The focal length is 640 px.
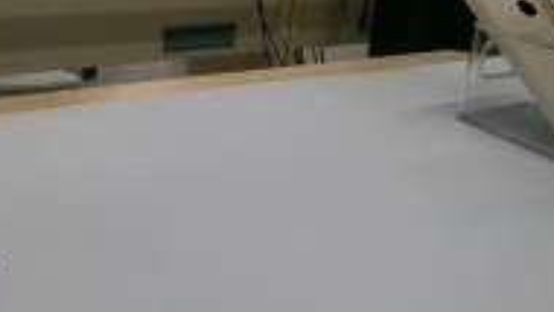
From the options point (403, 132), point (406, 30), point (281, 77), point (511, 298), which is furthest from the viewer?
point (406, 30)

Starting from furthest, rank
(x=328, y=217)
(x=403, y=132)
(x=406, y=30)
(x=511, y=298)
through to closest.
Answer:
1. (x=406, y=30)
2. (x=403, y=132)
3. (x=328, y=217)
4. (x=511, y=298)

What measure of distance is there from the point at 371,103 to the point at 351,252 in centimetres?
24.3

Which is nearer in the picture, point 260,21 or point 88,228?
point 88,228

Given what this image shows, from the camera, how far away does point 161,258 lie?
0.293 m

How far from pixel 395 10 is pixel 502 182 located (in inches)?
50.49

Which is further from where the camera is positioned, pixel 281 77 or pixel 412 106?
pixel 281 77

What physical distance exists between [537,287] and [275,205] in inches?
5.38

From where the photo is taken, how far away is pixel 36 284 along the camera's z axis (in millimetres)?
263

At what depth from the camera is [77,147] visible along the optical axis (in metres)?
0.401

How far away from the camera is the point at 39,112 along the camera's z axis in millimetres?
451

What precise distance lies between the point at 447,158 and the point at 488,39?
0.363ft

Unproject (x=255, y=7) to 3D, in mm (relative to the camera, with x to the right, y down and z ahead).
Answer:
(-64, -390, 1738)

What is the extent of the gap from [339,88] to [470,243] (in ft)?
0.840

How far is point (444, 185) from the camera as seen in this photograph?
1.314ft

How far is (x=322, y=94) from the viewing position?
0.549 m

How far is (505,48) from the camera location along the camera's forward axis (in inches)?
18.94

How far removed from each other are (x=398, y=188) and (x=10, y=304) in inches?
9.19

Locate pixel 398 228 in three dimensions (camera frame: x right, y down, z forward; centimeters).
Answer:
(6.3, 3.9, 34.2)

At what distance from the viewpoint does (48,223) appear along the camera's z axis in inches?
12.26

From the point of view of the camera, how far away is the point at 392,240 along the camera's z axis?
331mm

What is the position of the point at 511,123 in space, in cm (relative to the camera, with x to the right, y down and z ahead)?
(17.1, -2.2, 49.3)

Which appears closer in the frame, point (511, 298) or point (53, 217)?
point (511, 298)
